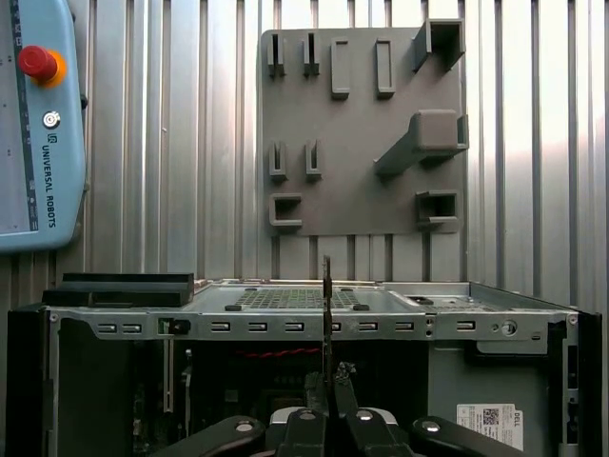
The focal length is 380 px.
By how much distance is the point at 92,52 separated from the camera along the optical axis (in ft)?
1.31

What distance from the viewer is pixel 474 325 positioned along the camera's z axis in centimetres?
22.8

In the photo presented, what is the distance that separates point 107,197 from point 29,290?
0.415ft

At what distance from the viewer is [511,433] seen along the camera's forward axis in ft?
0.79

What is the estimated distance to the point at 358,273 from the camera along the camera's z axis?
39.5 centimetres

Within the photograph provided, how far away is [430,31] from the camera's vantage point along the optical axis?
35.6cm

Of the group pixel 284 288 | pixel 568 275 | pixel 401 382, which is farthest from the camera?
pixel 568 275

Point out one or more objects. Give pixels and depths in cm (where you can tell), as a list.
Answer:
- ram [325, 315]
- teach pendant [38, 125]: 35.7 cm

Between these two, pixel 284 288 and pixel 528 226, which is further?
pixel 528 226

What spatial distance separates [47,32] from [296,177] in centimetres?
27.5

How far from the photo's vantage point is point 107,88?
0.40 m

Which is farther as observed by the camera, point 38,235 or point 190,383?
point 38,235

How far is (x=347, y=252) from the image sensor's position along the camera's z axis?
0.40 m

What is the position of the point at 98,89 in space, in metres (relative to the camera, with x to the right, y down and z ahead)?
(-0.217, -0.154, 0.397)

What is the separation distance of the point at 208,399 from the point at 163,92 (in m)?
0.32

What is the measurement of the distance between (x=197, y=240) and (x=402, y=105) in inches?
10.10

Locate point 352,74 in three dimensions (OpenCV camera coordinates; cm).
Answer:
(5.1, -16.5, 39.1)

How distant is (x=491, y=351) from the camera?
0.752 feet
